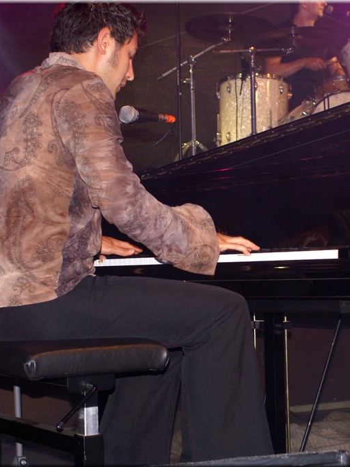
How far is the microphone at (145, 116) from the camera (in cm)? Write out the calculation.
Edges: (118, 118), (175, 116)
True size across the view ≈ 15.5 cm
Size in the image = √((175 - 118)² + (118 - 116)²) = 57 px
Focal length ≈ 1010 px
Depth = focal length × true size / size in the image = 1010 × 15.5 / 57 = 274.6 cm
